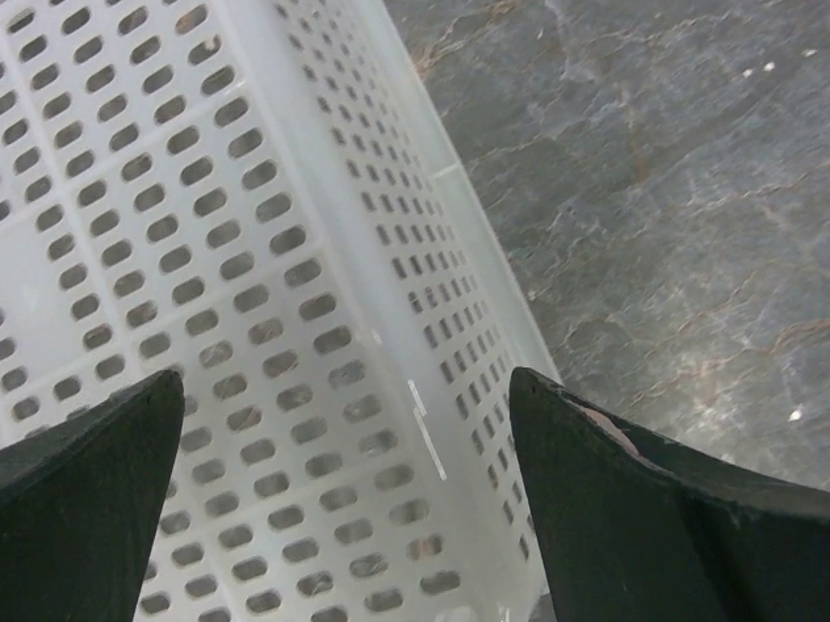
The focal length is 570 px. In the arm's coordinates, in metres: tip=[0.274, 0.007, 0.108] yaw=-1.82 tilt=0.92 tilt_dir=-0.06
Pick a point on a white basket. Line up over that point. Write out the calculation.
White basket: at (126, 183)
Spot straight below the gripper: (342, 379)
Error right in the image ≈ -0.059 m
Error up in the image ≈ 0.054 m
Image right, in the arm's axes = (cos(yaw), sin(yaw)) = (cos(-1.82), sin(-1.82)) = (-0.247, -0.969)
Image up, in the arm's axes = (-sin(yaw), cos(yaw)) = (0.969, -0.247)
Move = error right × image right + error up × image up = -0.059 × (-0.247, -0.969) + 0.054 × (0.969, -0.247) = (0.067, 0.044) m
New position = tip + move = (0.274, 0.007) + (0.067, 0.044) = (0.341, 0.051) m
Length of the move = √(0.067² + 0.044²) = 0.080 m
Lined up already (within 0.02 m)? 0.080 ≥ 0.02, so no
